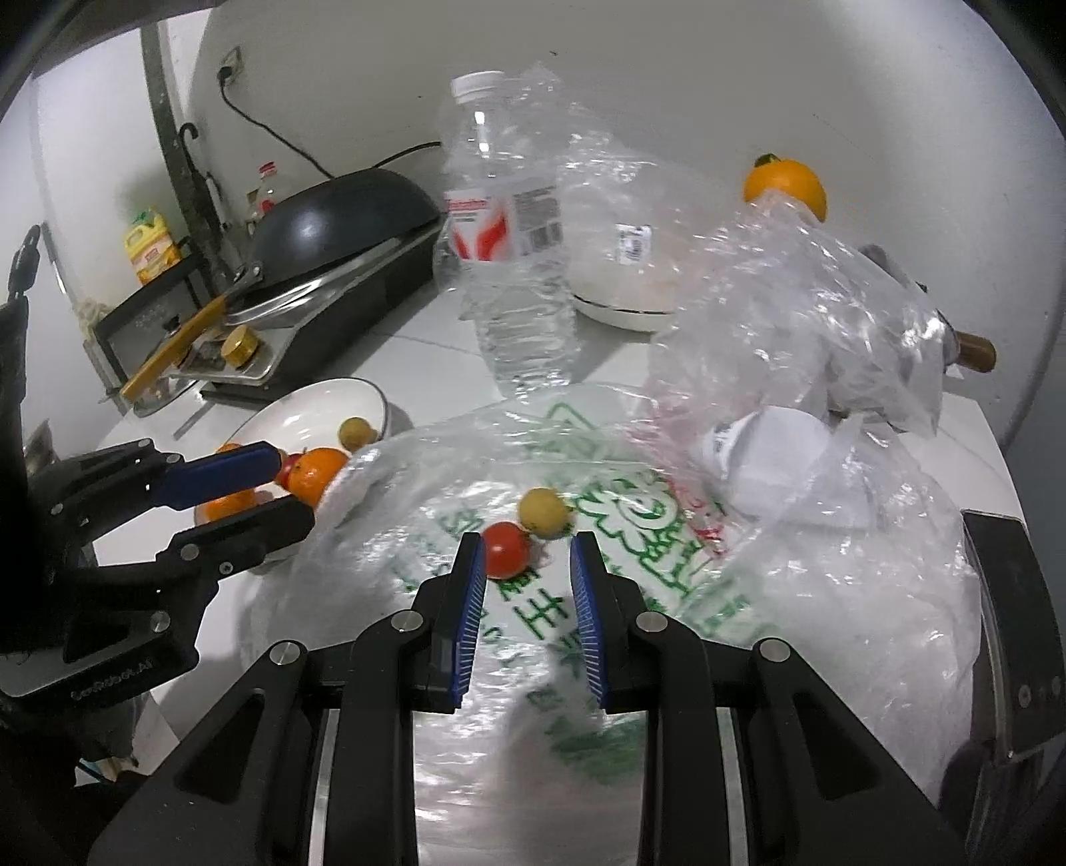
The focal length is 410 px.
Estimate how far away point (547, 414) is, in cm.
23.1
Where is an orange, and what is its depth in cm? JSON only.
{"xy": [771, 172], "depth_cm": 30.2}
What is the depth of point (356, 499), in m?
0.195
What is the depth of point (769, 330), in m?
0.160
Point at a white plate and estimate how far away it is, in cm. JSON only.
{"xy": [305, 419], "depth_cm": 31.8}
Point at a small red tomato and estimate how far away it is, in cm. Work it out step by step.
Pixel: (505, 539)
Edge pixels: (504, 521), (510, 578)
Span in pixels = √((510 − 504)² + (578 − 521)²) = 57 px
Actual span ≈ 2.8 cm
Distance = focal length × actual span ÷ span in pixels = 410 × 2.8 ÷ 57 = 20.1 cm
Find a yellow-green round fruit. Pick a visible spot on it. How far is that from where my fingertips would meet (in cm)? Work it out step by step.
Where the fingertips would meet: at (530, 548), depth ≈ 12.9 cm
Yellow-green round fruit: at (541, 509), depth ≈ 20.2 cm
Ahead = object depth − fingertip depth = 20.2 − 12.9 = 7.3 cm
Right of the fingertips ≈ 0.6 cm
Down from the fingertips ≈ 0.1 cm
Straight-line distance = √(ahead² + right² + down²) = √(7.3² + 0.6² + 0.1²) = 7.3 cm
